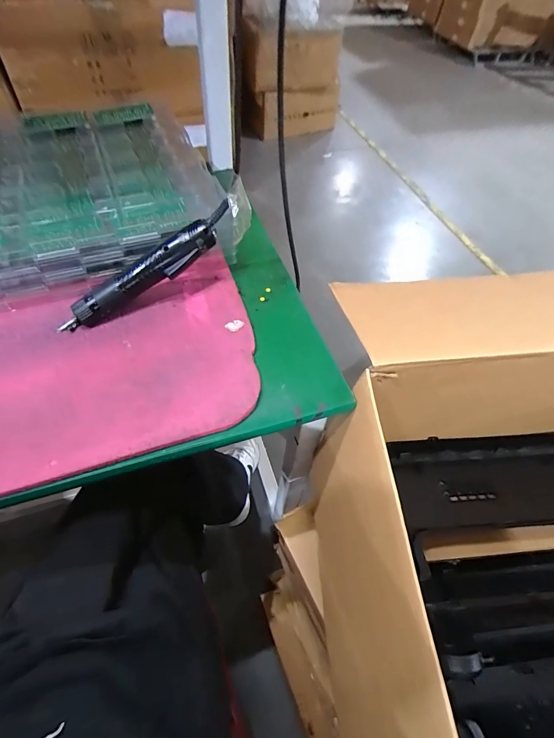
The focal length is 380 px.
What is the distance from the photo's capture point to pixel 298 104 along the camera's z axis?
2452mm

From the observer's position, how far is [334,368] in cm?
45.8

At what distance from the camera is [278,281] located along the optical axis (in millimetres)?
563

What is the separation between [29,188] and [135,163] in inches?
6.28

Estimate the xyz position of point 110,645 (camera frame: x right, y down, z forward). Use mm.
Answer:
(-186, 309, 428)

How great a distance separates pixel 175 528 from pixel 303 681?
0.385m

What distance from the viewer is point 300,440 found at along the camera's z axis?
60.3 cm

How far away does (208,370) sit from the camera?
0.456 meters

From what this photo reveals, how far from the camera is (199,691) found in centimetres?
42.0

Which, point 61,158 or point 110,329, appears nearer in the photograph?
point 110,329

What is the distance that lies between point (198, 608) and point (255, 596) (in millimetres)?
660

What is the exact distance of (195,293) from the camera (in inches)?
20.74

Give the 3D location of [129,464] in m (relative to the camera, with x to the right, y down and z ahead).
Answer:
(-0.150, 0.097, 0.390)

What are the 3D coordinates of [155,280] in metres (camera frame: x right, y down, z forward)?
(-0.156, -0.114, 0.492)

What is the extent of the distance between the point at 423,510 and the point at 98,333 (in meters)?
0.533

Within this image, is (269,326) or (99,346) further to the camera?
(269,326)

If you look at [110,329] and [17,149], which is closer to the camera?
[110,329]

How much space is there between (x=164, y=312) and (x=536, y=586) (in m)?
0.650

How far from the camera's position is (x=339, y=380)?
17.68 inches

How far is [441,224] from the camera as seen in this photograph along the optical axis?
2.106m

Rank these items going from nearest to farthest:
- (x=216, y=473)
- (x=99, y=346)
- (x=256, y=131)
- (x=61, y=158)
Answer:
(x=99, y=346) < (x=61, y=158) < (x=216, y=473) < (x=256, y=131)

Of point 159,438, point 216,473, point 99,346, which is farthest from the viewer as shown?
point 216,473

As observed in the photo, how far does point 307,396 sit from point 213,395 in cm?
10.8
